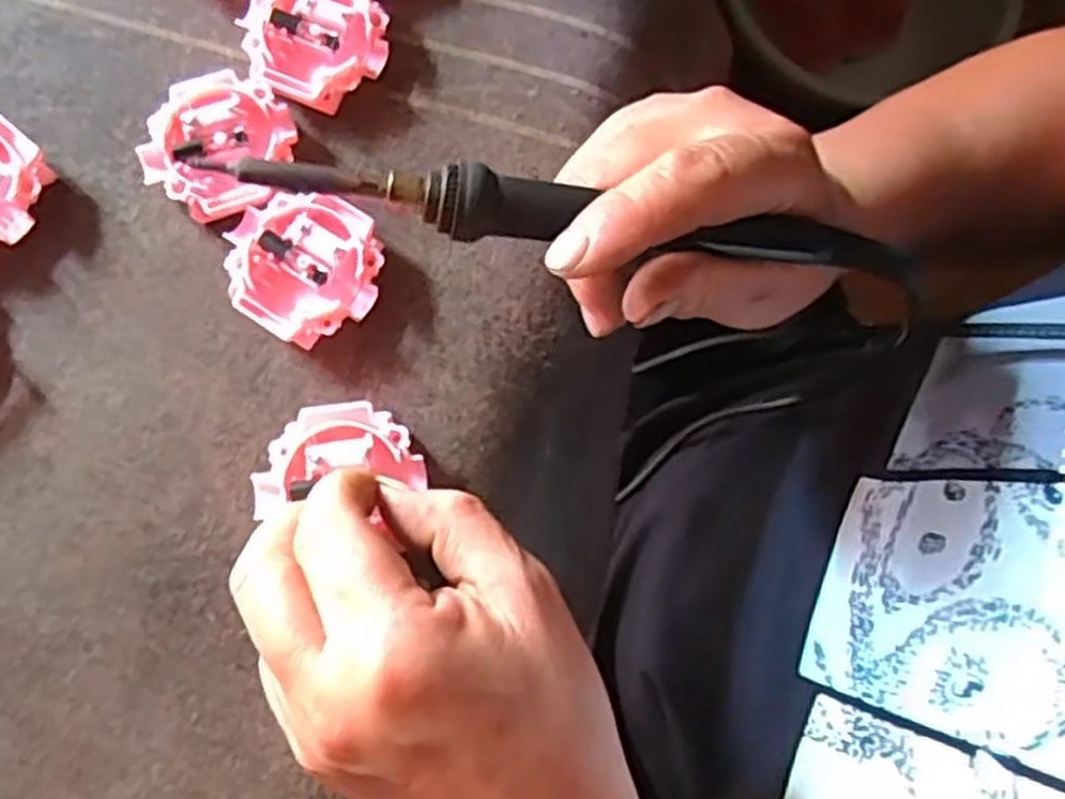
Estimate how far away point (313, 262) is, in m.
0.294
